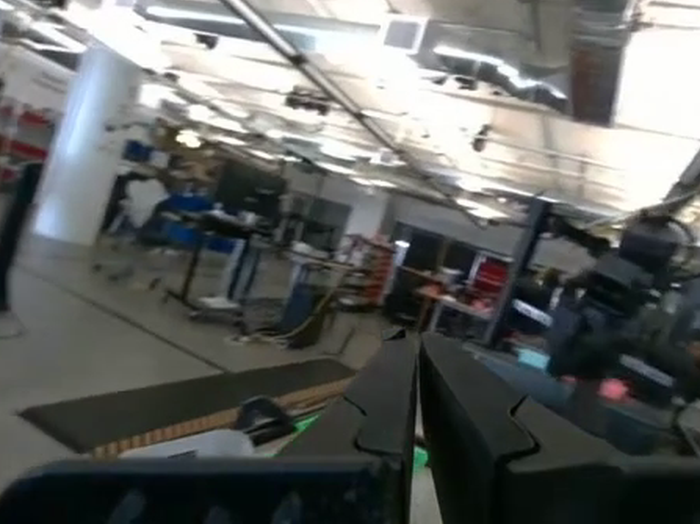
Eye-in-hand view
Looking through the camera, point (328, 36) is about thirteen feet away.
Between point (141, 141) and point (631, 294), the distance is nineteen feet.
The vector from point (381, 165) to point (72, 50) has a length of eleven feet.
Seen from the camera, point (381, 165) lies at a depth of eighteen feet.
In this photo, of point (245, 299) and point (631, 294), the one closer to the camera is point (631, 294).
Point (141, 141) appears at a camera distance of eighteen feet.
Seen from the camera, point (72, 50) lies at a depth of seventeen feet.
